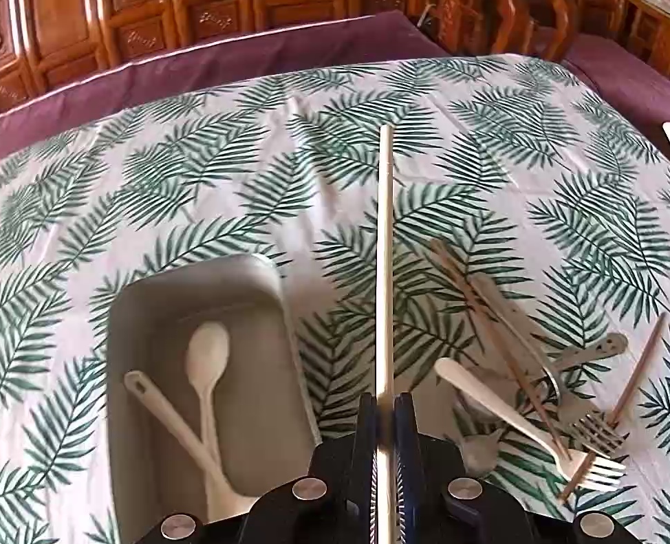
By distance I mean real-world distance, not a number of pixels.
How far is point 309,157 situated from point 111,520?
37.5 cm

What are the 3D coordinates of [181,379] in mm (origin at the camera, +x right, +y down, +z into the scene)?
(-111, 74, 282)

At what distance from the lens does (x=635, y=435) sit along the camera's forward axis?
0.23 m

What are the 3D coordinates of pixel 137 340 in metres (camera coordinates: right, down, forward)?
(-0.144, 0.047, 0.279)

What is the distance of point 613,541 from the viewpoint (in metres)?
0.05

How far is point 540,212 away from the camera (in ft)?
1.24

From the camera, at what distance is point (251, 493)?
0.23 m

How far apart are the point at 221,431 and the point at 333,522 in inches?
8.15

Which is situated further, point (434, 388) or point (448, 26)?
point (448, 26)

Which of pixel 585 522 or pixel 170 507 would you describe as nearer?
pixel 585 522

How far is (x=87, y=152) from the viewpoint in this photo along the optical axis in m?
0.49

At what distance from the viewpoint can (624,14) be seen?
105.4cm

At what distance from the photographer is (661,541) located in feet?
0.59

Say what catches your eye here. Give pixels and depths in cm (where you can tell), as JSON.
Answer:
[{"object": "palm-leaf tablecloth", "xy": [43, 246], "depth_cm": 38.4}, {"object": "pale chopstick", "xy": [385, 246], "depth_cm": 15.1}, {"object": "grey tray", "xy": [284, 329]}]

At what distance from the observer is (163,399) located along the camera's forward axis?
0.26 m

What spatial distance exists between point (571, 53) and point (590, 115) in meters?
0.58

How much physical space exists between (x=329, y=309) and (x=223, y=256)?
0.09 m

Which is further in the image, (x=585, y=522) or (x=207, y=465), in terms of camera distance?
(x=207, y=465)
